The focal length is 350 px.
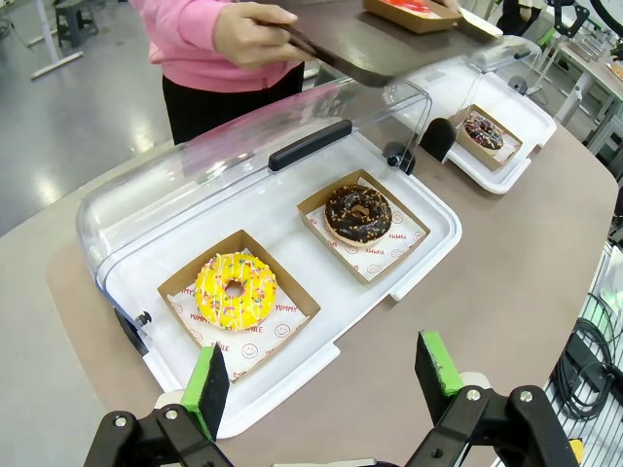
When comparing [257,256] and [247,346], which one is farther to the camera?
[257,256]

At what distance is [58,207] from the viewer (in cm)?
141.0

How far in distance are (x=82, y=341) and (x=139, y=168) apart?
24.4cm

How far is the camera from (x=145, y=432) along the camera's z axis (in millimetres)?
85

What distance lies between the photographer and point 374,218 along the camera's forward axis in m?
0.475

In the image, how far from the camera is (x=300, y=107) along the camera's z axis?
0.353 metres

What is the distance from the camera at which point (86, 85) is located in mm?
2023

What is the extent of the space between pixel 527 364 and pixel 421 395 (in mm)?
181

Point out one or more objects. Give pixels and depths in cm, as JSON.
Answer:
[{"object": "chocolate donut", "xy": [357, 214], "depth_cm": 47.7}, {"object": "yellow donut", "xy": [236, 290], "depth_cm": 40.5}]

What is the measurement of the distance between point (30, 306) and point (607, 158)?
3.625m

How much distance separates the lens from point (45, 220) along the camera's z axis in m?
1.361

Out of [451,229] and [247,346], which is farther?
[451,229]

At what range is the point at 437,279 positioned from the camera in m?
0.475

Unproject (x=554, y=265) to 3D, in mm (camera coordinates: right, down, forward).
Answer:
(431, 47, 519)

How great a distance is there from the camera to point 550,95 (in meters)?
2.765

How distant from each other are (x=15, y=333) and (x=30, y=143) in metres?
1.323

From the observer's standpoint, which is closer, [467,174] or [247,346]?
[247,346]

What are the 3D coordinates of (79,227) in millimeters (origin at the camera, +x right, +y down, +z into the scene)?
(-201, -10, 260)
